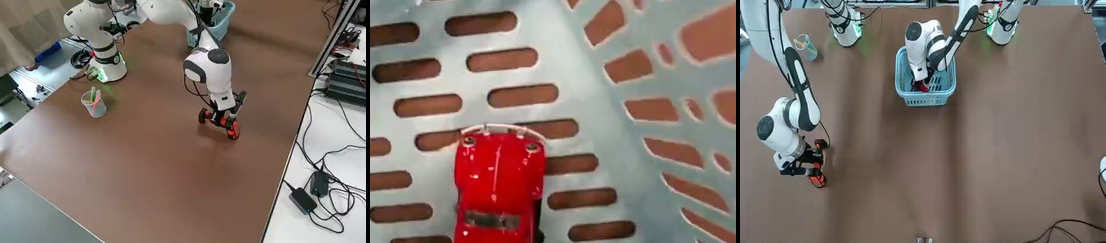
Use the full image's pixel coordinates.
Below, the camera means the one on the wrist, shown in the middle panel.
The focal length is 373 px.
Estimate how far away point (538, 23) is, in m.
0.192
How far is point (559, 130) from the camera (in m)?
0.200
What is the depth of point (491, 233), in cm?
16.7
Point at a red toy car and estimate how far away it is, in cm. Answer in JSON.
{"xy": [495, 230], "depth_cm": 16.7}
